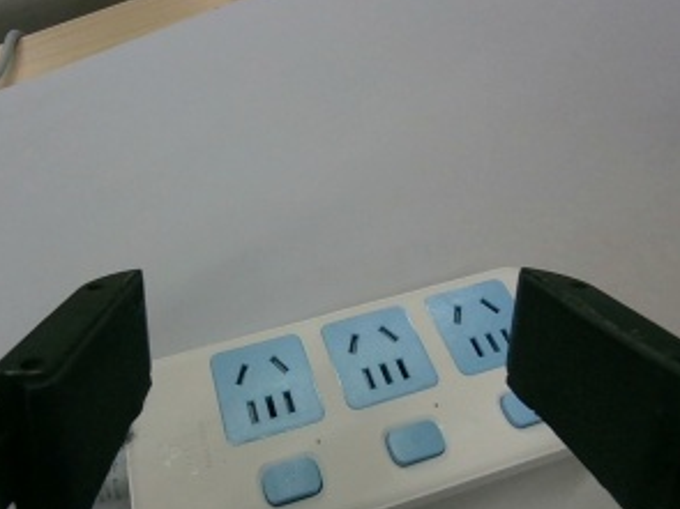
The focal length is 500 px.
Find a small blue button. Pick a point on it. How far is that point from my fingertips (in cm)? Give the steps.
Where the fingertips would meet: pixel (335, 291), depth ≈ 11.2 cm
Small blue button: pixel (413, 441), depth ≈ 16.3 cm
Forward = object depth − fingertip depth = 16.3 − 11.2 = 5.1 cm
Right of the fingertips ≈ 3.0 cm
Down from the fingertips ≈ 5.2 cm
Distance = √(forward² + right² + down²) = √(5.1² + 3.0² + 5.2²) = 7.9 cm
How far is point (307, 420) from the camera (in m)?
0.17
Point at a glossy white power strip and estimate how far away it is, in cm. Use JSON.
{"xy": [197, 475], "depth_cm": 15.9}
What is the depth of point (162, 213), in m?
0.26
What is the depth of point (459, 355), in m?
0.18
